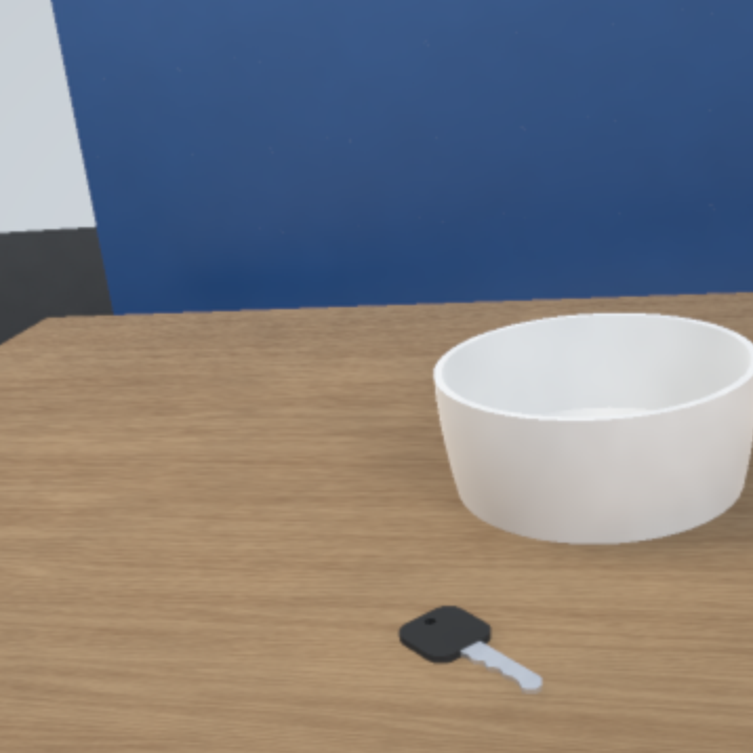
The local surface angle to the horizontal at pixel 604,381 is 83°.
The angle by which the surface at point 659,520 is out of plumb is 10°.
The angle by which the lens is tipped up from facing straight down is 71°.
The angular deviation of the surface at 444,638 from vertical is 90°.
